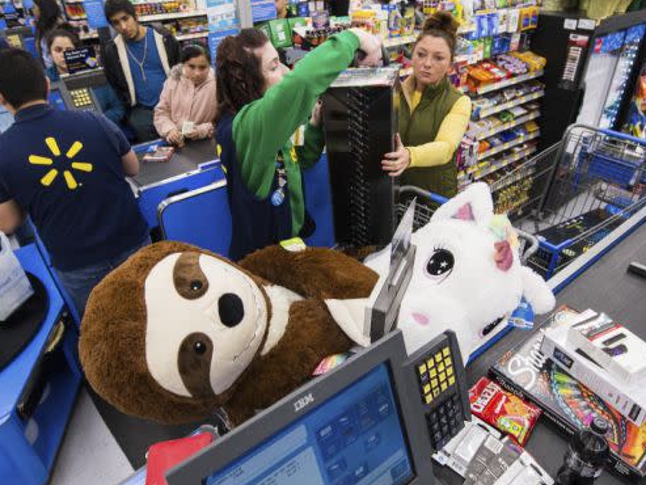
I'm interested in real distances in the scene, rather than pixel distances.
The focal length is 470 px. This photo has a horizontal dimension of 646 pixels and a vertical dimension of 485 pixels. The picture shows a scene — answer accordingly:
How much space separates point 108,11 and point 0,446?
10.3ft

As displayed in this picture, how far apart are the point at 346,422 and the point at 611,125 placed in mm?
5500

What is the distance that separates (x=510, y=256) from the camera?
4.13ft

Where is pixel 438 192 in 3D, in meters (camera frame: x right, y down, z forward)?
(0.64, -0.28, 2.51)

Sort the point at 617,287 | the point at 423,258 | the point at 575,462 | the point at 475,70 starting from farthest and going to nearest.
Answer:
the point at 475,70 > the point at 617,287 > the point at 423,258 > the point at 575,462

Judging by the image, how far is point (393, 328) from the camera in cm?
118

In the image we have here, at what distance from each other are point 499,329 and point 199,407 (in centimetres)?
89

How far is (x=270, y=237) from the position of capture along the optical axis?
210cm

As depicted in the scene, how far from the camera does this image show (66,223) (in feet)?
7.25

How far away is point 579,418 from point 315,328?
721 mm

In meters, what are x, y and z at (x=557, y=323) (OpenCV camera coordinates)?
(0.71, 0.24, 1.38)

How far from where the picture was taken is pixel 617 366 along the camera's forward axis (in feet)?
3.82

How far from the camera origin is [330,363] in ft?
4.05

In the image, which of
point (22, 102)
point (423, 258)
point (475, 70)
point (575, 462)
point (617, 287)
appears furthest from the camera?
point (475, 70)

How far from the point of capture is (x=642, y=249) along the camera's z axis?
1854 millimetres

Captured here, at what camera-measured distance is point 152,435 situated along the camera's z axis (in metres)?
2.64

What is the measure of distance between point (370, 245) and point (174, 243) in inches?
33.8

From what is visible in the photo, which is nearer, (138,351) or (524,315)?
(138,351)

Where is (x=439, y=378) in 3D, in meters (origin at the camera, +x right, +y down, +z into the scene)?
(0.26, 0.29, 1.03)

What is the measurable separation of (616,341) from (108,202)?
214 cm

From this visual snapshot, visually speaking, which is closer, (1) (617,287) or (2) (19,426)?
(1) (617,287)

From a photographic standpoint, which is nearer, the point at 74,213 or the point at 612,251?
the point at 612,251

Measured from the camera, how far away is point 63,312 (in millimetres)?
2588
